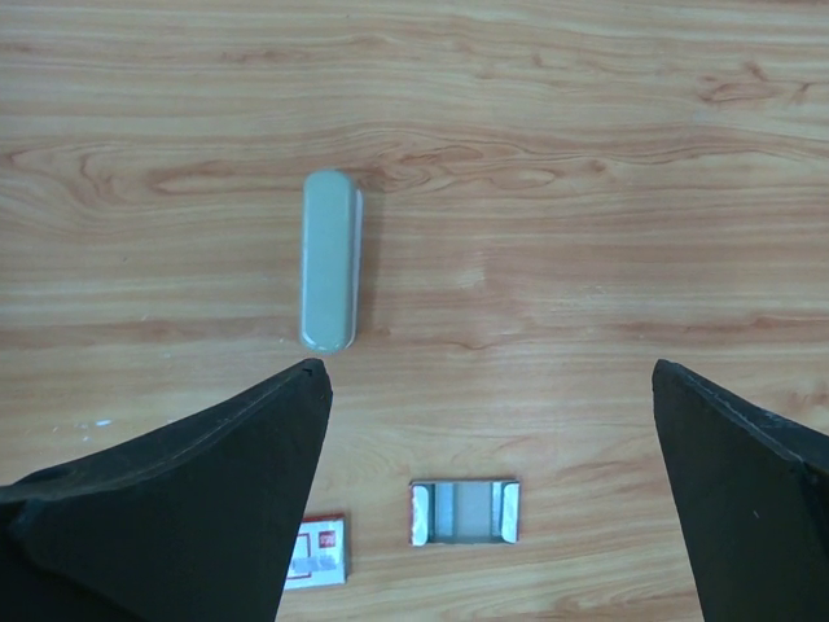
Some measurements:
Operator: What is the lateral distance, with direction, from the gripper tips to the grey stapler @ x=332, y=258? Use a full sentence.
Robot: In the left-right direction, the grey stapler @ x=332, y=258 is displaced from the claw by 8.5 cm to the left.
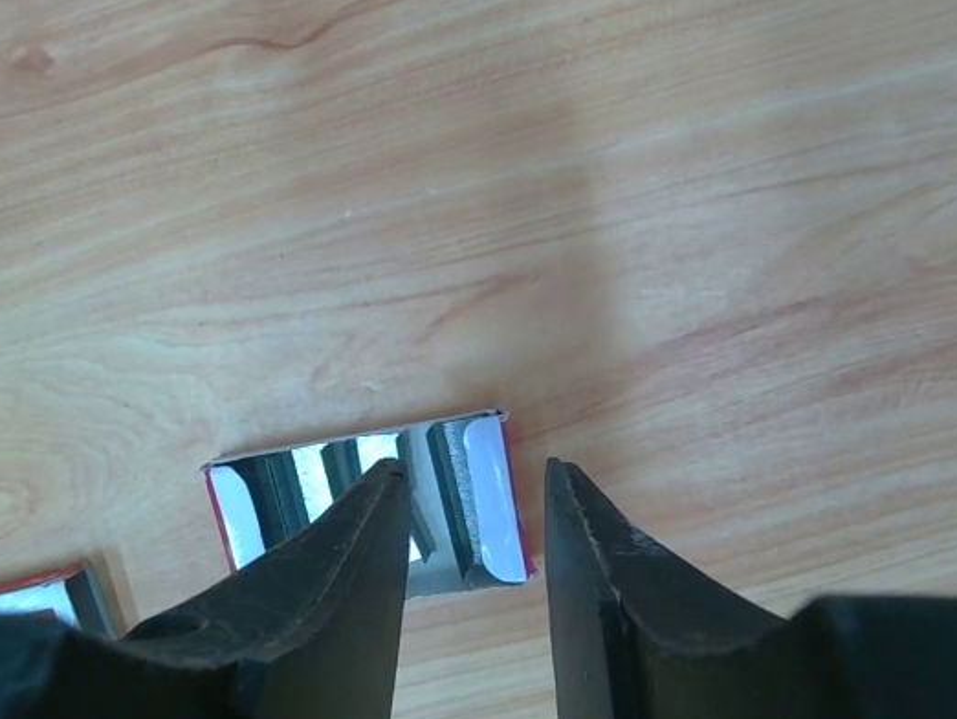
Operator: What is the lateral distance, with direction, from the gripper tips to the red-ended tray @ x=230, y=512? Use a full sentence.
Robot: In the left-right direction, the red-ended tray @ x=230, y=512 is displaced from the claw by 4.9 cm to the left.
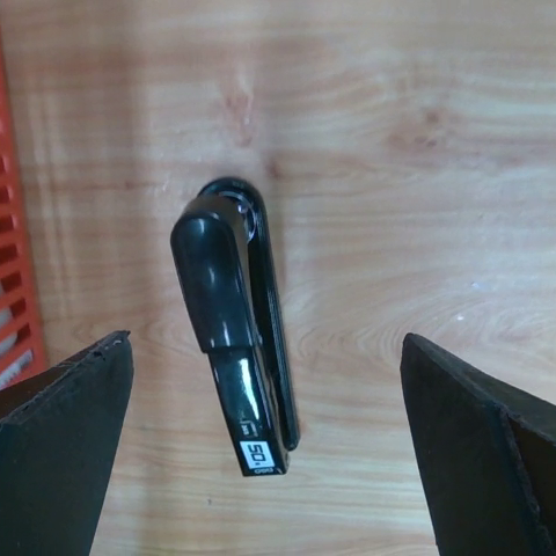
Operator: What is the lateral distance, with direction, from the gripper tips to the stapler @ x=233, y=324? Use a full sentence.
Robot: In the left-right direction, the stapler @ x=233, y=324 is displaced from the claw by 1.4 cm to the left.
